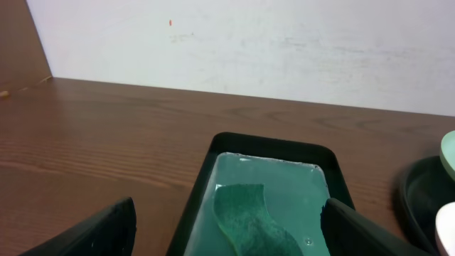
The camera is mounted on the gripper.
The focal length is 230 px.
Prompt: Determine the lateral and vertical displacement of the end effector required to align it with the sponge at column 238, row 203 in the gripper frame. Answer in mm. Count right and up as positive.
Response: (+13, -148)

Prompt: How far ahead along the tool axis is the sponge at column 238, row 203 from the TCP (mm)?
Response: 158

